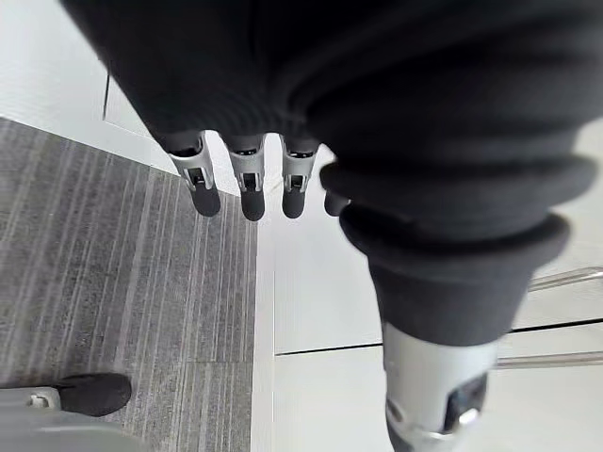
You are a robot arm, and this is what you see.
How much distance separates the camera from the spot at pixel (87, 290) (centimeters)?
47.3 centimeters

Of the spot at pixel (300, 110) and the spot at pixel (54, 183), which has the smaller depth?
the spot at pixel (300, 110)

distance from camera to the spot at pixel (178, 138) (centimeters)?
11.1 centimeters

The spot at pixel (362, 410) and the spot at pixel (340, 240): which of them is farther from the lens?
the spot at pixel (340, 240)

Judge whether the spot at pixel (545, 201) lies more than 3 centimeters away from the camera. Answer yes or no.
yes

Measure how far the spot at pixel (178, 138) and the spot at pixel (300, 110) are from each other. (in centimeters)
6.8 centimeters

